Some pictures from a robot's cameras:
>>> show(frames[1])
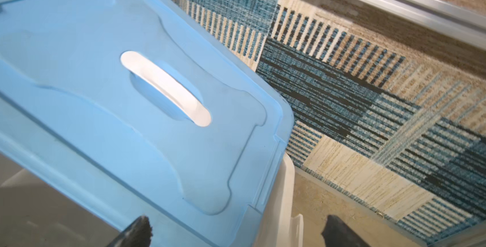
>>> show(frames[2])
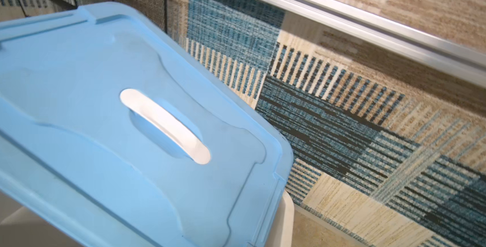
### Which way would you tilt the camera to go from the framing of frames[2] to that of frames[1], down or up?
down

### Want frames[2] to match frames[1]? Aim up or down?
down

